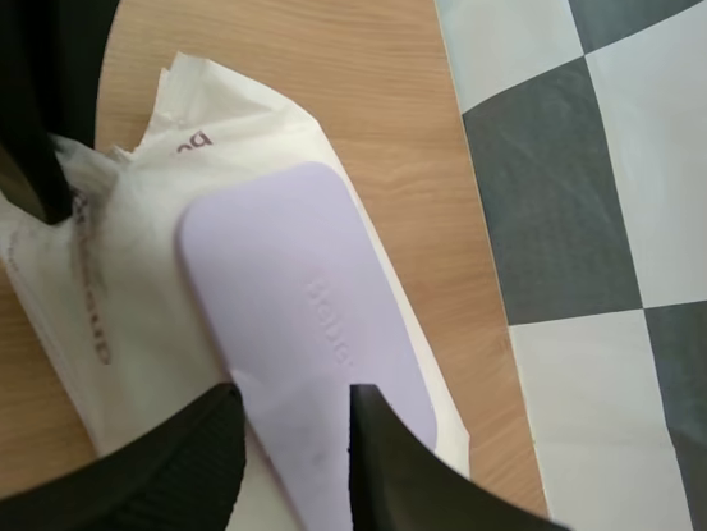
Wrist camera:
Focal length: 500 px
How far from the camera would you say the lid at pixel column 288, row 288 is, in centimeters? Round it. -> I'd say 15 centimeters.
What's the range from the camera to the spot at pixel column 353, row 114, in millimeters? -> It's about 286 millimeters away.
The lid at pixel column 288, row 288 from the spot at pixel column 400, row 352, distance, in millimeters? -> Somewhere around 49 millimeters.
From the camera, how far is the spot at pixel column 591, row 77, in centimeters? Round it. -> Depth: 29 centimeters.
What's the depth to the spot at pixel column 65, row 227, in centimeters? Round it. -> I'd estimate 14 centimeters.
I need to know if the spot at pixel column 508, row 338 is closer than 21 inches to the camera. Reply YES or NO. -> YES
